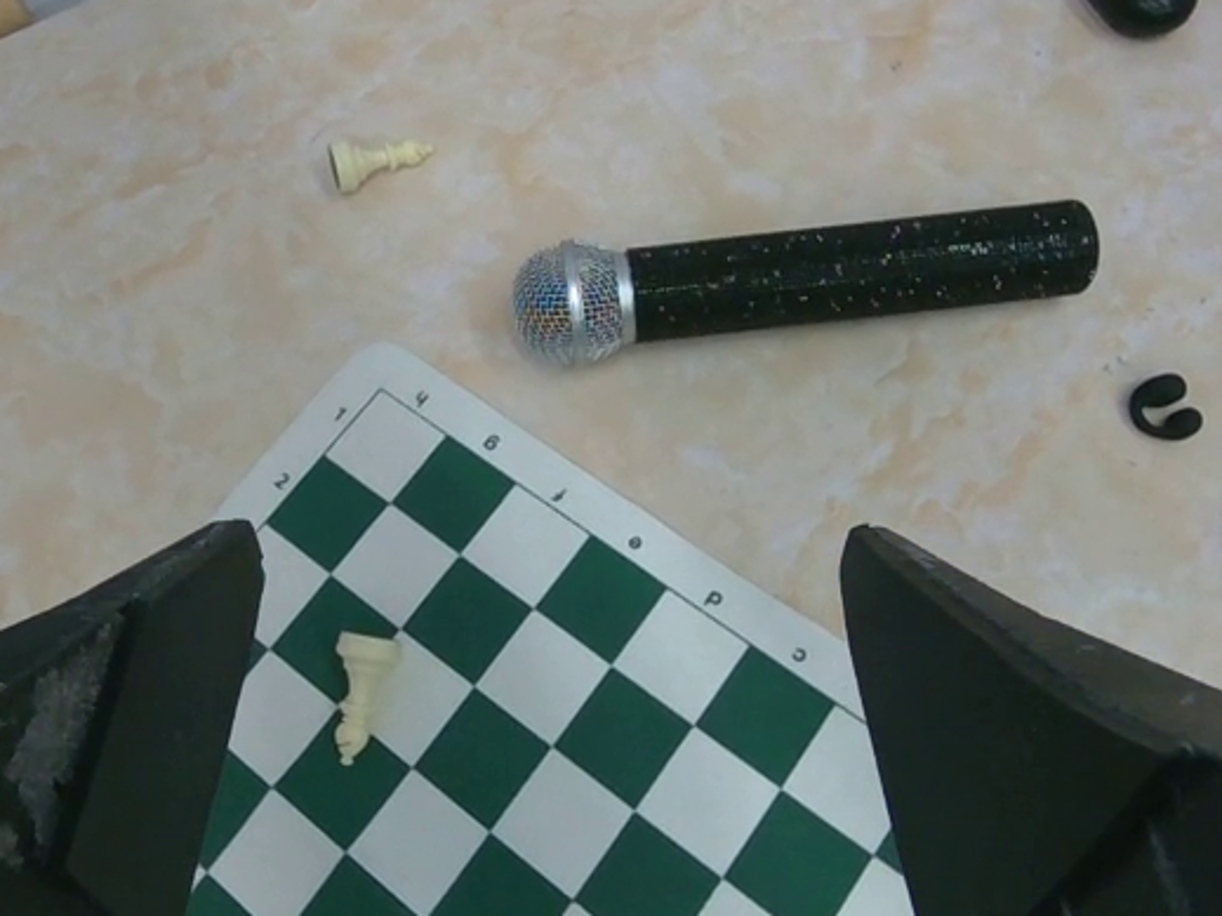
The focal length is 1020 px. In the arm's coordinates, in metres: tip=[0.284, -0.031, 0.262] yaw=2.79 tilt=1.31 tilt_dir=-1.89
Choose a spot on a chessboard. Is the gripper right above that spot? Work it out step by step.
Chessboard: pixel (596, 825)
Going straight down, the gripper lands at: (627, 765)
Gap right in the picture ≈ -0.012 m
Gap up in the picture ≈ -0.020 m
Picture right, in the arm's axes = (cos(yaw), sin(yaw)) = (cos(2.79), sin(2.79)) = (-0.939, 0.344)
Picture up, in the arm's axes = (-sin(yaw), cos(yaw)) = (-0.344, -0.939)
Move = gap right × picture right + gap up × picture up = -0.012 × (-0.939, 0.344) + (-0.020) × (-0.344, -0.939) = (0.018, 0.015) m
Target = tip + move = (0.284, -0.031) + (0.018, 0.015) = (0.302, -0.016) m
Length of the move = √(0.018² + 0.015²) = 0.023 m
Lined up (within 0.02 m)? 0.023 ≥ 0.02, so no
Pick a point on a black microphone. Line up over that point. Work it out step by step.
Black microphone: pixel (603, 300)
Going straight down, the gripper lands at: (627, 765)
Gap right in the picture ≈ -0.001 m
Gap up in the picture ≈ 0.167 m
Picture right, in the arm's axes = (cos(yaw), sin(yaw)) = (cos(2.79), sin(2.79)) = (-0.939, 0.344)
Picture up, in the arm's axes = (-sin(yaw), cos(yaw)) = (-0.344, -0.939)
Move = gap right × picture right + gap up × picture up = -0.001 × (-0.939, 0.344) + 0.167 × (-0.344, -0.939) = (-0.057, -0.157) m
Target = tip + move = (0.284, -0.031) + (-0.057, -0.157) = (0.227, -0.188) m
Length of the move = √((-0.057)² + (-0.157)²) = 0.167 m
Lined up to begin with (within 0.02 m)? 0.167 ≥ 0.02, so no
